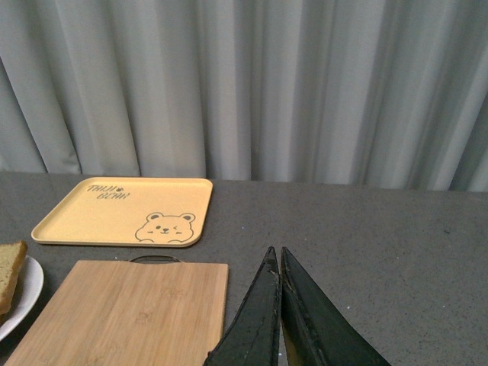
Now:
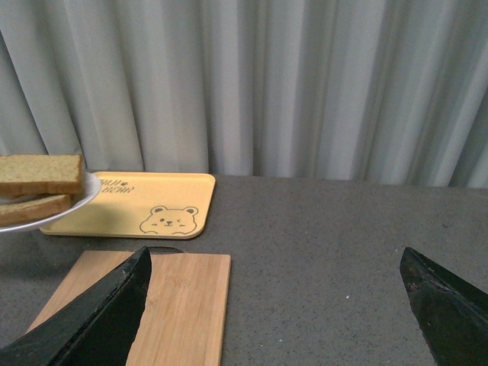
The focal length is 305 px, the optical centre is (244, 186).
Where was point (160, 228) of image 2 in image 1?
[156, 236]
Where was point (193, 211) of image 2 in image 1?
[190, 218]
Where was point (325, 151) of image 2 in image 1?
[324, 155]
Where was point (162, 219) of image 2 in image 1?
[158, 227]
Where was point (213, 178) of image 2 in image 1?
[211, 183]
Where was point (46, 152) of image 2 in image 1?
[41, 158]
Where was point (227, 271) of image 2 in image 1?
[225, 281]
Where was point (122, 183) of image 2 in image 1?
[117, 189]
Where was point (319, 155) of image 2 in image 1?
[318, 158]
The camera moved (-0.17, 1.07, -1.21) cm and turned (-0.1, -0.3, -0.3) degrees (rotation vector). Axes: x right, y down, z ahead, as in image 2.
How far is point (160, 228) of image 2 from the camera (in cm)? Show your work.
Match in image 1: (156, 236)
Lens distortion: small
Without the rotation = (156, 236) rotated by (0.1, 0.3, 0.3) degrees = (157, 235)
Disparity in y = 235 − 228 = 7 px, too small to triangulate
Estimated depth ≈ 55.8 cm
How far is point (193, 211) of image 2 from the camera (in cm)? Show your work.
Match in image 1: (190, 218)
Lens distortion: small
Without the rotation = (190, 218) rotated by (0.1, 0.3, 0.3) degrees = (191, 217)
Disparity in y = 217 − 211 = 6 px, too small to triangulate
Estimated depth ≈ 60.4 cm
